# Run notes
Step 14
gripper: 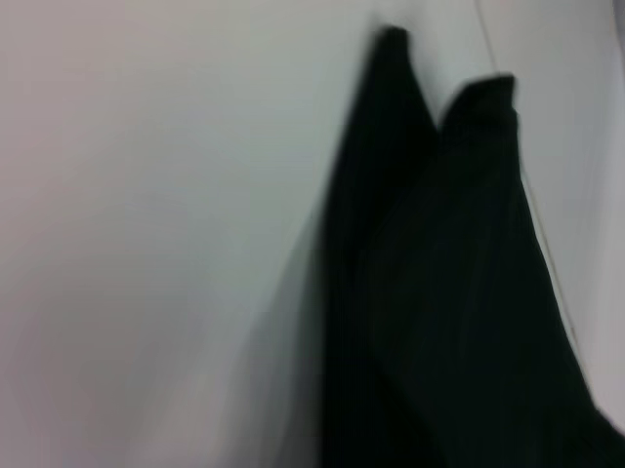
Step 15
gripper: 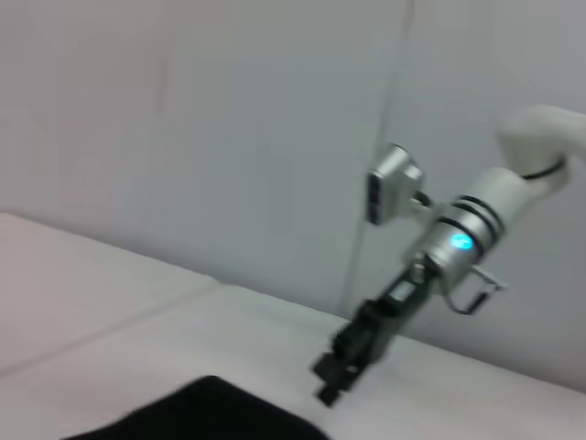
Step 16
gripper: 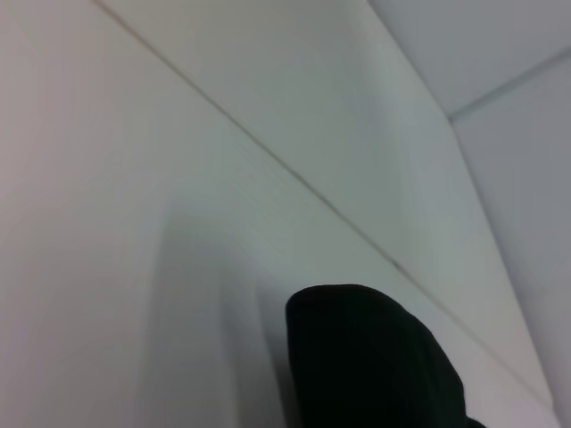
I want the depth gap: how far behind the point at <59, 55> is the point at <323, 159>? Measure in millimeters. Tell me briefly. About 184 millimetres further away.
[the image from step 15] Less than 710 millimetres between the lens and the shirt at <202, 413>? yes
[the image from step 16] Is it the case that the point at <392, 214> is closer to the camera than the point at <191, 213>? no
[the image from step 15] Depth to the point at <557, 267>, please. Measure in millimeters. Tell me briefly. Around 723 millimetres.
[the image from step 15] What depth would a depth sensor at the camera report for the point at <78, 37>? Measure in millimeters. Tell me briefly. It's roughly 870 millimetres from the lens.
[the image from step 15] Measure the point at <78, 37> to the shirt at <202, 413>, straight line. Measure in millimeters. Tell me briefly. Somewhere around 654 millimetres.
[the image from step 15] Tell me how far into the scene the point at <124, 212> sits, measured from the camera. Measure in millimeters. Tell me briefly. Roughly 895 millimetres from the viewpoint.
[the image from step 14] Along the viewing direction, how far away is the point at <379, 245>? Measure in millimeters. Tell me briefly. About 236 millimetres from the camera.
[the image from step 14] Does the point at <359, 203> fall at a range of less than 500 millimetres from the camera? yes
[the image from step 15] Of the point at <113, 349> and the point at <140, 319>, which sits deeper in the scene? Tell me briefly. The farther one is the point at <140, 319>.
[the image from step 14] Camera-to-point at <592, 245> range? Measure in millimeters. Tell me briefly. 656 millimetres from the camera.
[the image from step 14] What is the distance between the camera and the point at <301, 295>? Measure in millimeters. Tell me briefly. About 196 millimetres from the camera.
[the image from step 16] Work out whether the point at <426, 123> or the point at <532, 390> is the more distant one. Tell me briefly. the point at <426, 123>
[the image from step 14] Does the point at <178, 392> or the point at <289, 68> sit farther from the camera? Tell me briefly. Farther: the point at <289, 68>
